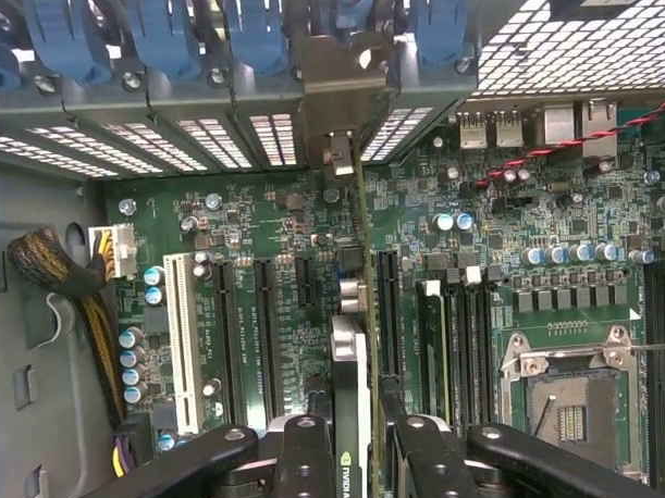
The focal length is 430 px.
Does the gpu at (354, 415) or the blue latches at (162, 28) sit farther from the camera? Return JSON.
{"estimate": "gpu"}
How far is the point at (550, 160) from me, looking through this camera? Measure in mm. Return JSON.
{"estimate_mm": 215}
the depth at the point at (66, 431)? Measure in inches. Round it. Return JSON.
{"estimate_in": 7}
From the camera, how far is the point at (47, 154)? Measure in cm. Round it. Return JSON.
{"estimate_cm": 15}
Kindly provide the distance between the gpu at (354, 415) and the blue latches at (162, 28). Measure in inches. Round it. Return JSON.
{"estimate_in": 5}
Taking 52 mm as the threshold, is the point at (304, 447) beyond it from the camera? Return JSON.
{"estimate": true}
